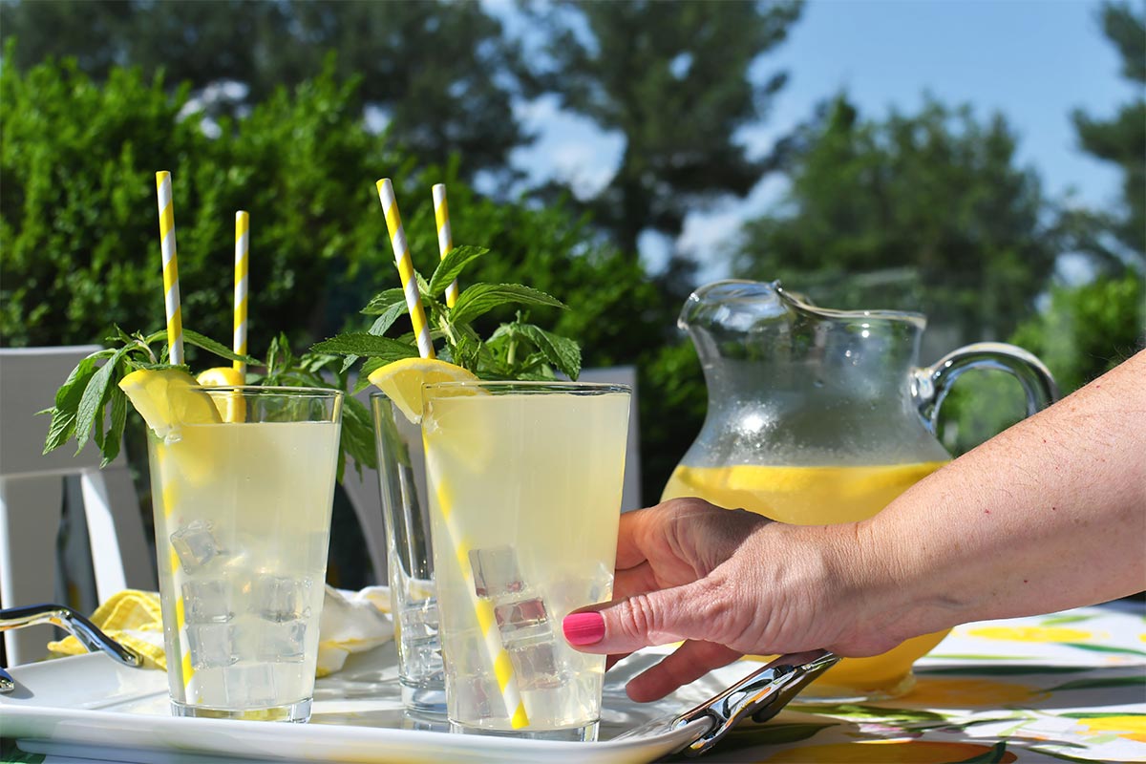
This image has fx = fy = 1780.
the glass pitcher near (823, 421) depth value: 893 mm.
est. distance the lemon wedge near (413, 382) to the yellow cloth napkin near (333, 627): 211 mm.
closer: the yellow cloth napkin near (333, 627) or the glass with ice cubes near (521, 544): The glass with ice cubes.
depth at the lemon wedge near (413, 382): 702 mm.
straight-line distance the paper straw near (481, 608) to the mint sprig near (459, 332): 124 mm.
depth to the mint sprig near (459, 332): 750 mm.
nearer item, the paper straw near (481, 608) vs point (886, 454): The paper straw near (481, 608).
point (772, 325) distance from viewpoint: 901 mm.
